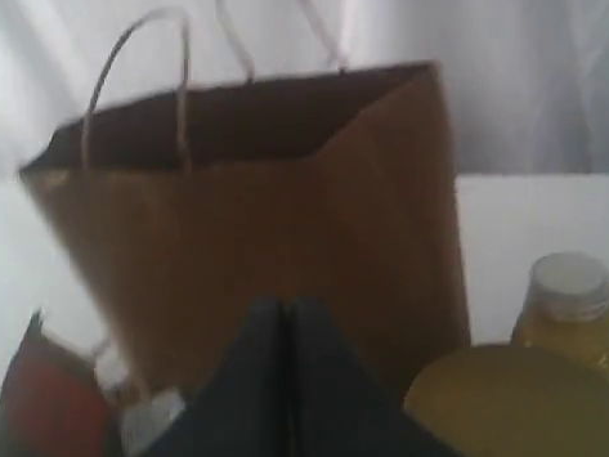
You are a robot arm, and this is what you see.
how much do i slide the jaws over and up or down so they're lined up on the jar lid located at (525,422)
=> Right by 10.9 cm, down by 12.2 cm
From the tips of the fingers, how far is it to the bag located at (262,231)?
=> About 22.6 cm
Give the straight-line distance between the juice bottle located at (573,299) and the tool tip.
=> About 27.3 cm
After going 20 cm forward, am I still short of the jar lid located at (525,422)?
=> Nope
